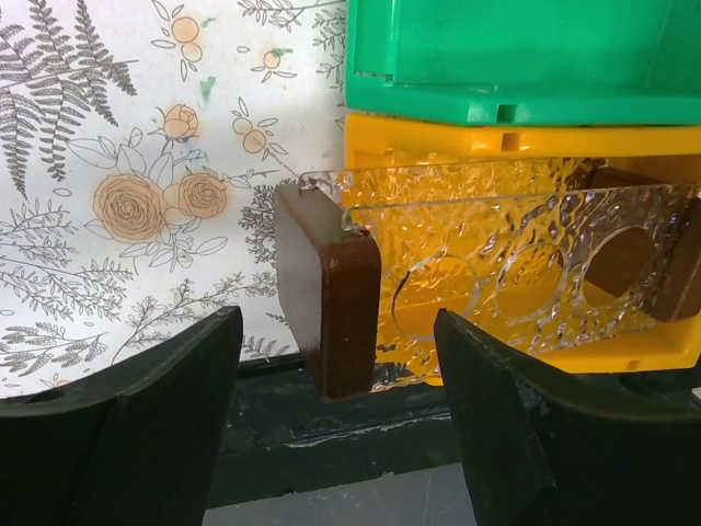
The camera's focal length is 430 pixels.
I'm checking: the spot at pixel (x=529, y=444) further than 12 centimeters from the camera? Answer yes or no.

no

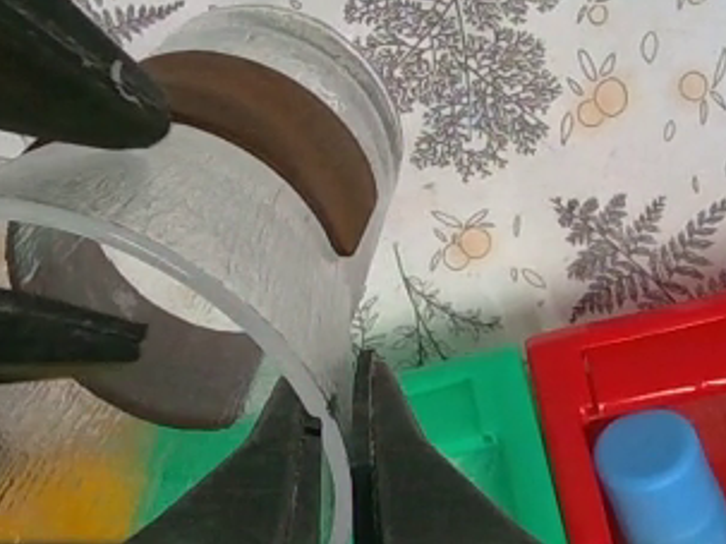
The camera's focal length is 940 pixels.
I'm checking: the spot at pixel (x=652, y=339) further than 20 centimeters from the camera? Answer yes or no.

yes

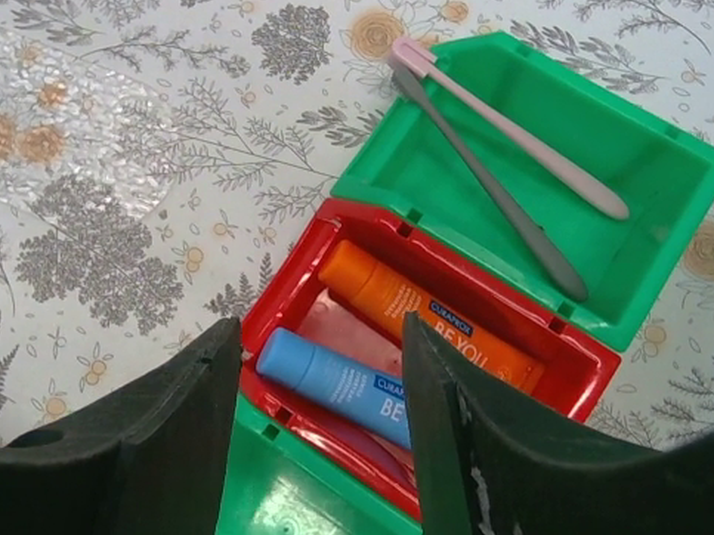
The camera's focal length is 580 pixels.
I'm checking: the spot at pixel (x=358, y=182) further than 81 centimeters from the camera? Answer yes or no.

no

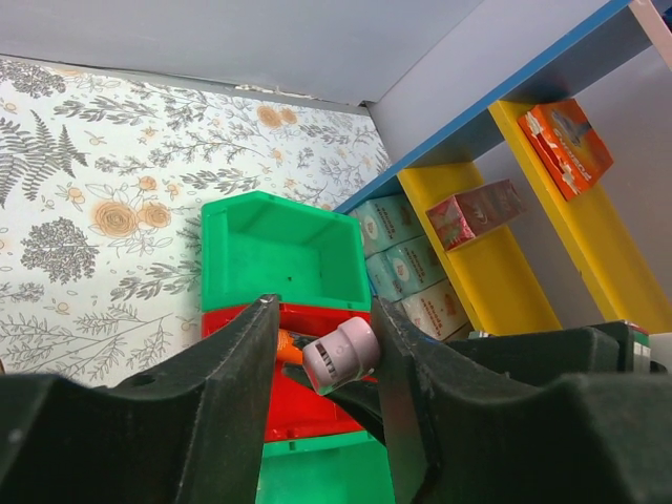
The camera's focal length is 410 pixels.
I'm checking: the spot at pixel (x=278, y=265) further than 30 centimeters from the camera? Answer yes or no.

yes

